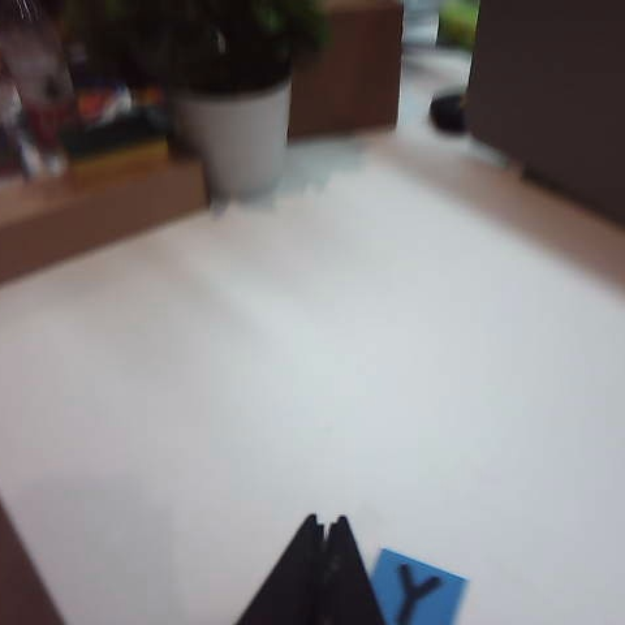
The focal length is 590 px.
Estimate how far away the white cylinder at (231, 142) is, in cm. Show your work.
True span ≈ 11.3 cm
Endpoints: (193, 148), (287, 135)
Span in the image = sqrt((287 - 193)^2 + (148 - 135)^2) = 95 px
Distance from the camera = focal length * true span / span in the image = 590 * 11.3 / 95 = 70.2 cm
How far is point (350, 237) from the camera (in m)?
0.698
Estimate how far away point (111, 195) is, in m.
0.627
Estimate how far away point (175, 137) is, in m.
0.696
